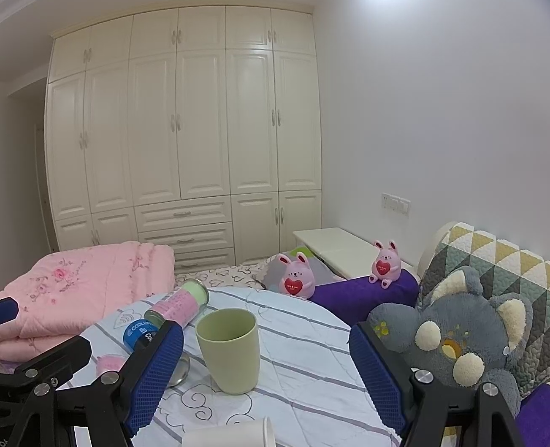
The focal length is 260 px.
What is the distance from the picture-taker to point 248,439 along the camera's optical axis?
0.168 m

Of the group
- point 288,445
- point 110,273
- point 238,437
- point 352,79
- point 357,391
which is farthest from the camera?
point 352,79

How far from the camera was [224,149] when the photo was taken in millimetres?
1949

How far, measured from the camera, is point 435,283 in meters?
0.798

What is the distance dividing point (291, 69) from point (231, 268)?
1.691 meters

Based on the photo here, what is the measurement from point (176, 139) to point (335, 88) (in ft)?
4.166

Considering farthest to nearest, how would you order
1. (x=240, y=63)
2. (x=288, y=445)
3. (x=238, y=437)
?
(x=240, y=63) > (x=288, y=445) > (x=238, y=437)

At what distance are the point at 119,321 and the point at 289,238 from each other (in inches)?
74.26

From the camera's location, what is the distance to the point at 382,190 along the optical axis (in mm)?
1457

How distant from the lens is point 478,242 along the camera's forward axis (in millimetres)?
720

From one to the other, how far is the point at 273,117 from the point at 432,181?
1.362 metres

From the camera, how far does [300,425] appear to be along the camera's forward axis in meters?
0.235

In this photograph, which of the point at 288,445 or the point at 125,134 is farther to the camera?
the point at 125,134

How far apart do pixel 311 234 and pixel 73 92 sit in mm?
2268

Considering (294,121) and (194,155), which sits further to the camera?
(294,121)

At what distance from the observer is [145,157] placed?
1785mm

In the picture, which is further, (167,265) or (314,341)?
(167,265)

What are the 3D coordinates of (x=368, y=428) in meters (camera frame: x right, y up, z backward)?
(0.114, -0.233, -0.219)

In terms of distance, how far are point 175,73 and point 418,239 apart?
6.608ft

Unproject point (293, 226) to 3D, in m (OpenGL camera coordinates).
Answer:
(0.160, -0.025, -2.253)

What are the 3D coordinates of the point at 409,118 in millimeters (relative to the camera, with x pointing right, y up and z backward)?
(689, 563, -1145)

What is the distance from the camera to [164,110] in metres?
1.746

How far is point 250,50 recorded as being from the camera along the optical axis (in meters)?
1.809
